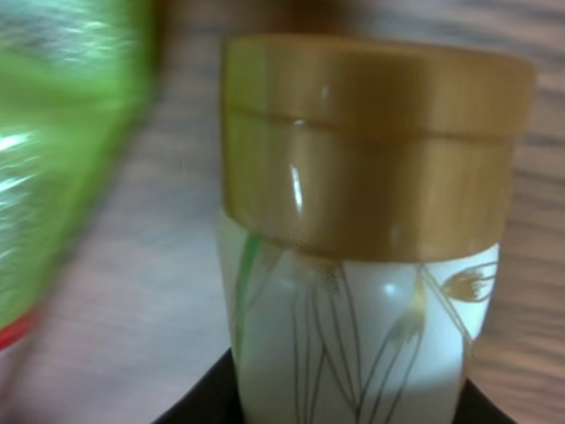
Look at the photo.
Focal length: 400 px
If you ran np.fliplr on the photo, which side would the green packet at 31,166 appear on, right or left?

right

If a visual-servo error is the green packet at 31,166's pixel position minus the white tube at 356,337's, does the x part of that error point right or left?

left

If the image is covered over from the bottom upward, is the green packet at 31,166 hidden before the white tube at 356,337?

no

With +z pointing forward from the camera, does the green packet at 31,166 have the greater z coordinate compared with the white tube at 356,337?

yes

